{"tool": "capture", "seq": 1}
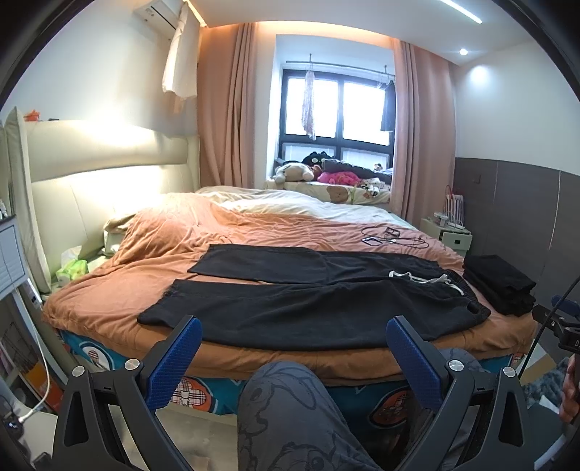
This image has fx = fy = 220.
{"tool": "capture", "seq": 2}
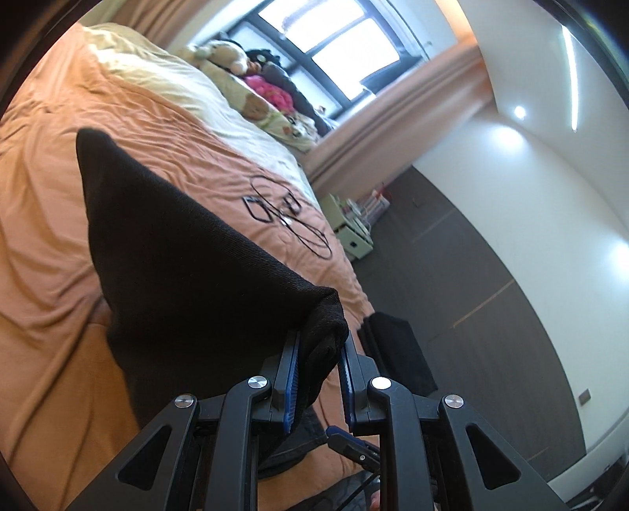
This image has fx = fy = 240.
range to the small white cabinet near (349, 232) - 169 cm
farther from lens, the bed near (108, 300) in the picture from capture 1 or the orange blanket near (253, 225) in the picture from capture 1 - the orange blanket
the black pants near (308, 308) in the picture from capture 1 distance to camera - 51 cm
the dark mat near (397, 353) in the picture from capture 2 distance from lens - 65 cm
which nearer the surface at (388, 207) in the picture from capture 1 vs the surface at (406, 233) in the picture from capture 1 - the surface at (406, 233) in the picture from capture 1
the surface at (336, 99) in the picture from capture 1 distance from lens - 237 cm
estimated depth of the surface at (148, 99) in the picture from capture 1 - 104 cm
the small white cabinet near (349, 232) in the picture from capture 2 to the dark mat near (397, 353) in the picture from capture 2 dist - 116 cm
